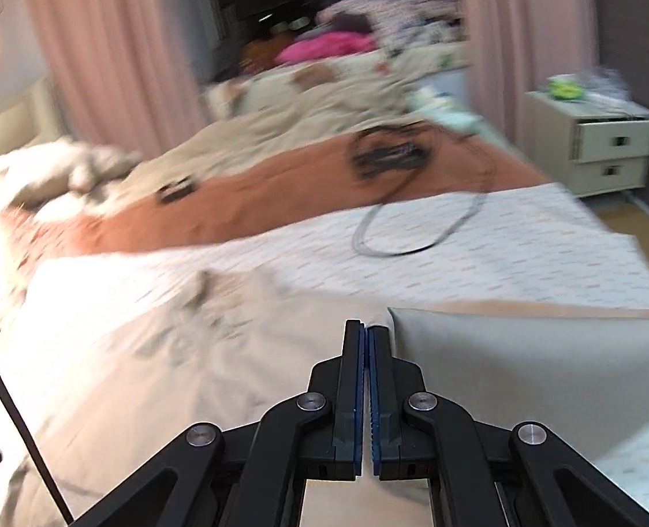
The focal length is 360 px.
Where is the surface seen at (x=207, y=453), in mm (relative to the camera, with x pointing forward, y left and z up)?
(67, 26, -41)

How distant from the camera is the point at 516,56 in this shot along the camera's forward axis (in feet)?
3.663

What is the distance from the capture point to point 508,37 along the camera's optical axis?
1.083 metres

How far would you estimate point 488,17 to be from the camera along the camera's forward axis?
103.7 centimetres

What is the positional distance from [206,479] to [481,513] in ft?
0.173

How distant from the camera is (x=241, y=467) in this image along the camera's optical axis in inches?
2.78

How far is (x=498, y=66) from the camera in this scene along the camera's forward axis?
1.158 meters

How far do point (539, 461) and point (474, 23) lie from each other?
147.9 centimetres

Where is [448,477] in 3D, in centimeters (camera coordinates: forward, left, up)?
(5.7, -2.2, -4.2)

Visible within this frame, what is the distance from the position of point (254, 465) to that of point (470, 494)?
0.137ft

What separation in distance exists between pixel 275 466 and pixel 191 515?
0.80 inches

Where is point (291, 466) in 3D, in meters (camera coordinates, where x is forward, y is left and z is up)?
(0.064, 0.008, -0.041)

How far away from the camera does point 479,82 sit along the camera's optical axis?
1.205 meters

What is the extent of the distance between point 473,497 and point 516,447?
0.71 inches

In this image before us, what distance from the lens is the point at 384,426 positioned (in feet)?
0.254

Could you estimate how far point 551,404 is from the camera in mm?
174

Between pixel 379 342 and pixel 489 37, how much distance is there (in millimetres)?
1464

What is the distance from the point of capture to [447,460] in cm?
6.1
